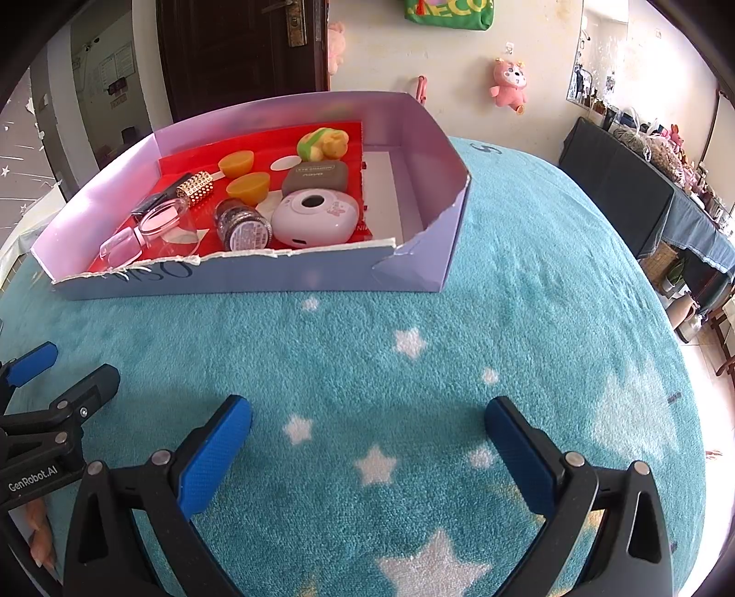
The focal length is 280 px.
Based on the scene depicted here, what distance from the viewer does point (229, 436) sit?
86 mm

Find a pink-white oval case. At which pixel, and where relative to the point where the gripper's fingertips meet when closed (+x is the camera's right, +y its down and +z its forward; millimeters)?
(315, 219), offset (-30, -91, 16)

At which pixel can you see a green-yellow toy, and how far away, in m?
[322, 143], 0.203 m

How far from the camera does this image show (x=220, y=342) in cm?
12.8

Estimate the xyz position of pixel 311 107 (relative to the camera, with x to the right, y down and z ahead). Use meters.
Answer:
(-0.059, -0.220, 0.228)

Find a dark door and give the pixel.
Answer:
(239, 51)

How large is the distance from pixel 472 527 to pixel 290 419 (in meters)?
0.086

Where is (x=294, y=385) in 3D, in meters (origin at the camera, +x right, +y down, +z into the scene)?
(-0.032, 0.029, 0.117)

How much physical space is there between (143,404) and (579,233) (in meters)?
0.342

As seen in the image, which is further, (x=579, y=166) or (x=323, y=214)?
(x=579, y=166)

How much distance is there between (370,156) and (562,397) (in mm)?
266

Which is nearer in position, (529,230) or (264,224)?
(264,224)

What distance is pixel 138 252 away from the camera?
0.162 metres

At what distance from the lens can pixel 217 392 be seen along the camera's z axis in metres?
0.113

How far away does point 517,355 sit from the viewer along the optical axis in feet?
0.409

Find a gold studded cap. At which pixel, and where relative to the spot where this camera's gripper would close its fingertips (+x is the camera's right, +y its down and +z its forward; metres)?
[196,187], offset (-0.152, -0.152, 0.066)

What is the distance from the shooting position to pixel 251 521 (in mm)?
81

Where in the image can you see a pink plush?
(508, 83)

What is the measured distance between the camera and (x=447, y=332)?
13.3cm

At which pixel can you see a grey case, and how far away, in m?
(315, 178), 0.181 m

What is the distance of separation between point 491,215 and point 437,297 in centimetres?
10.5

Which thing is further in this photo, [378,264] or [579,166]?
[579,166]

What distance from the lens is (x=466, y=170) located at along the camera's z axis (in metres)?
0.093
